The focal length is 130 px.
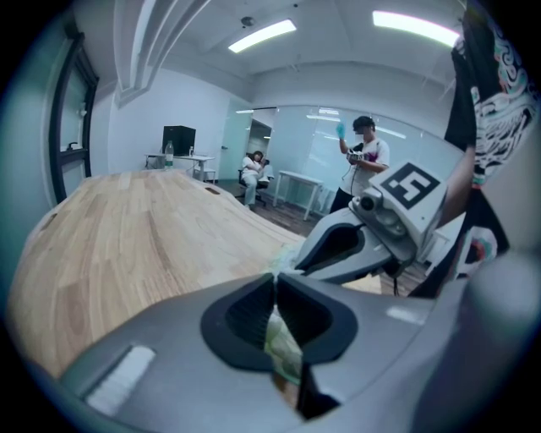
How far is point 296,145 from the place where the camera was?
2930 mm

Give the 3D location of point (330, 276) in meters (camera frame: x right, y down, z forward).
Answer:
(0.056, 0.064, 0.111)

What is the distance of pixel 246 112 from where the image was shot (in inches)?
130.75

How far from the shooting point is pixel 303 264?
137mm

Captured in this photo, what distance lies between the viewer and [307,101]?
249.7 cm

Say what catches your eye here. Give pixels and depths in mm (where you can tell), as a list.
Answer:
- seated person (254, 173): 2441 mm
- standing person (364, 161)

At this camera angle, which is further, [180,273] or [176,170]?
[176,170]

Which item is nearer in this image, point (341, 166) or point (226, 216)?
point (226, 216)

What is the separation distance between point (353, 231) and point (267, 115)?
4.308m

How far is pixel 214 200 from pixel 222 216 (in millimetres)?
147

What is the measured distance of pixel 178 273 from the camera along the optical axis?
0.170 metres

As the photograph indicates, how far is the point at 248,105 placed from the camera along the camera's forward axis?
10.625 ft

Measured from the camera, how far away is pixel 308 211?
2.436 meters

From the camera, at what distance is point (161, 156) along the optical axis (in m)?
1.665

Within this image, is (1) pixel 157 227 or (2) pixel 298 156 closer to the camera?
(1) pixel 157 227

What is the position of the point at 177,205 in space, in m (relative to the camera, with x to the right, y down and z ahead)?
(-0.320, -0.020, 0.367)

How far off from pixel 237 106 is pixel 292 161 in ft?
7.665

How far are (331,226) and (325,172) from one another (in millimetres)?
2893
